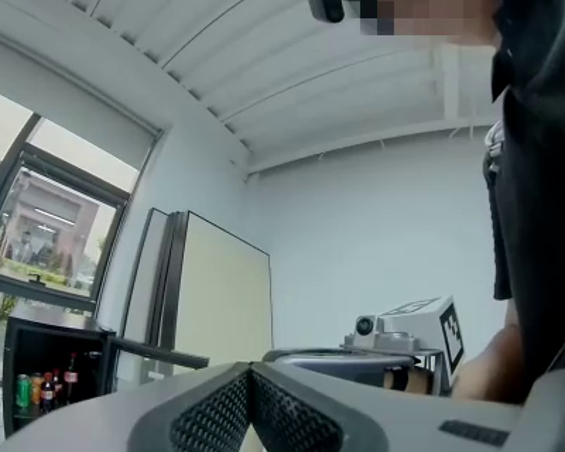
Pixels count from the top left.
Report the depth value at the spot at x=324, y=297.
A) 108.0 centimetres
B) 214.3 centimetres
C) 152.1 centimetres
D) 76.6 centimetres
C) 152.1 centimetres

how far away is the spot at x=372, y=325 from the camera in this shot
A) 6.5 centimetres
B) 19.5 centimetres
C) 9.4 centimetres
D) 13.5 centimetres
B) 19.5 centimetres

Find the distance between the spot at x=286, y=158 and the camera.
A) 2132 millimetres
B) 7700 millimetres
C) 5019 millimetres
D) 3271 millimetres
A) 2132 millimetres

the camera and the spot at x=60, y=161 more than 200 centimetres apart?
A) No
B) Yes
A) No

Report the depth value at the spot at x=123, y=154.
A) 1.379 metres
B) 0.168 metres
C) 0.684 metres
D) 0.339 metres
A) 1.379 metres

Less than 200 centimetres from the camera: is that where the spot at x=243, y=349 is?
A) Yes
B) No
A) Yes

